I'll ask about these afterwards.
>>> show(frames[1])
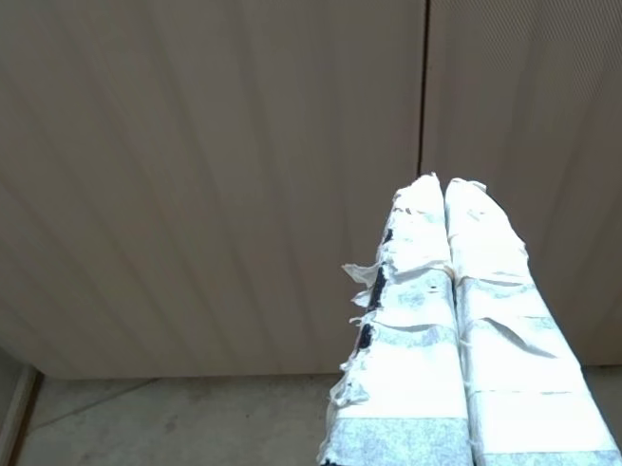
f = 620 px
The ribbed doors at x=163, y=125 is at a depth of 39.1 cm.
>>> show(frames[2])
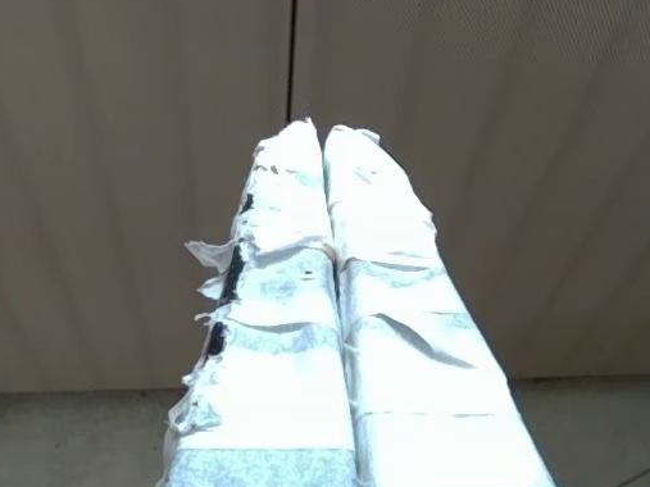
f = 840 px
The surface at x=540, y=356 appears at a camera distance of 71.5 cm.
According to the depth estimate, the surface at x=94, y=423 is 74.7 cm from the camera.
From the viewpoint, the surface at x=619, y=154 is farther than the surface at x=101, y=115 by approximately 6.7 cm.
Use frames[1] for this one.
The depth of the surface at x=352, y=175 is 41.9 cm.
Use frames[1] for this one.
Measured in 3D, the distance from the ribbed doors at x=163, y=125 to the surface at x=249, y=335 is 29.9 cm.
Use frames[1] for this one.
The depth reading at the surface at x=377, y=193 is 43.6 cm.
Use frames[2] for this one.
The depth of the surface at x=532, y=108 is 43.0 cm.
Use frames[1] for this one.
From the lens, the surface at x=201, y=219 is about 47.3 cm away.
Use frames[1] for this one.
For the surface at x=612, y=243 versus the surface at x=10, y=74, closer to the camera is the surface at x=10, y=74.
